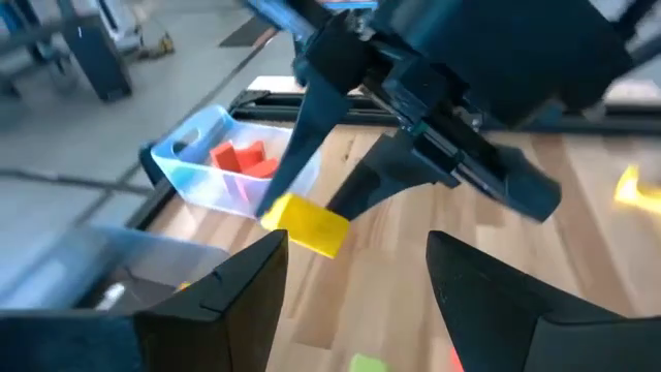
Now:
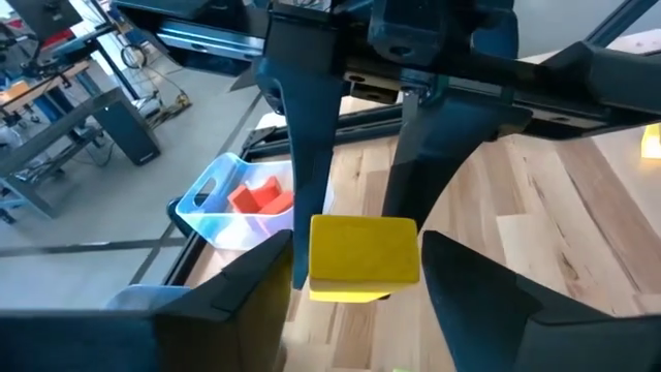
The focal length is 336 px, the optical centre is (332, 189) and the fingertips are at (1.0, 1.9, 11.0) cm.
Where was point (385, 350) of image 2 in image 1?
[350, 333]
